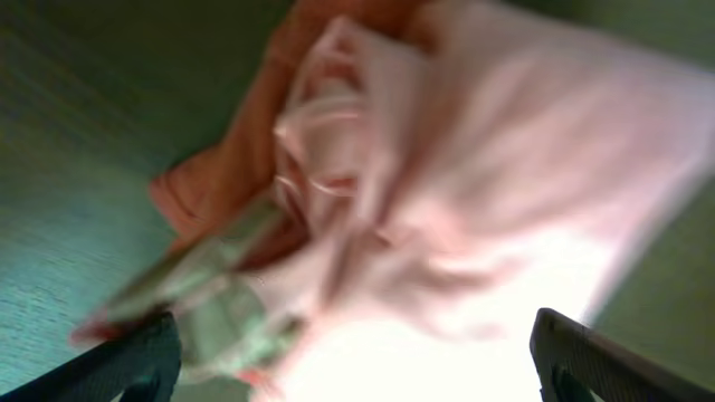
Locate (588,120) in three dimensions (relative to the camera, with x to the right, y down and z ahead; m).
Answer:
(0.075, -0.027, 0.118)

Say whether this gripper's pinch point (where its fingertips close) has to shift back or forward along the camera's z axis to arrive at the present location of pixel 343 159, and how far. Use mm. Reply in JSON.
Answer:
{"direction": "forward", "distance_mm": 23}

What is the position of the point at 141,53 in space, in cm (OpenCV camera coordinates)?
(-10.8, -7.4, 17.8)

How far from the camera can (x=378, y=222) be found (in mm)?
121

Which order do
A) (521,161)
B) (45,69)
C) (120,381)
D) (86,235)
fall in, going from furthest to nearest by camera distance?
(86,235), (45,69), (521,161), (120,381)

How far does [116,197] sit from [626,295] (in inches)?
13.40

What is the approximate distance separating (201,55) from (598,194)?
18.5 centimetres

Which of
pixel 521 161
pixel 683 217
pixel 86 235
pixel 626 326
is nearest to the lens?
pixel 521 161

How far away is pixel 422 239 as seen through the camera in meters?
0.12

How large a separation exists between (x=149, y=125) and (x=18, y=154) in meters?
0.07

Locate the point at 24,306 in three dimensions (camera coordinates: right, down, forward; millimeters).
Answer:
(-195, 61, 209)

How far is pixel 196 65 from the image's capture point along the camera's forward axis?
18.2 cm

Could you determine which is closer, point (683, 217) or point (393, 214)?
point (393, 214)

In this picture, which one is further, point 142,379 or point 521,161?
point 521,161

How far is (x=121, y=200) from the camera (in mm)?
198

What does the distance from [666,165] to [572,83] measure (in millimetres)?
46

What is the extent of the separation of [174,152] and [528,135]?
0.17 m

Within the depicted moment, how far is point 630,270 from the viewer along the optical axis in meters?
0.26

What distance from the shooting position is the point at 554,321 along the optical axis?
0.09 metres

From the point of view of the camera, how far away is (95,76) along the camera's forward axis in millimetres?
178

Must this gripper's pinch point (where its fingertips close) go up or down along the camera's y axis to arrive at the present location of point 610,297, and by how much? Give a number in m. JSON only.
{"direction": "down", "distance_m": 0.035}

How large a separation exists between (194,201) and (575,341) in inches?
6.97

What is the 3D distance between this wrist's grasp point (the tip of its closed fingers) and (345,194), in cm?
4.4

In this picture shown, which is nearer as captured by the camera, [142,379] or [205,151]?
[142,379]

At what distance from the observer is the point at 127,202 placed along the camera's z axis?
199mm

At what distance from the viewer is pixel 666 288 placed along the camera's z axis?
0.865 ft

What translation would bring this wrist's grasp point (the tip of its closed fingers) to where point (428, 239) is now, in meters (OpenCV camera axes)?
(0.024, -0.021, 0.028)
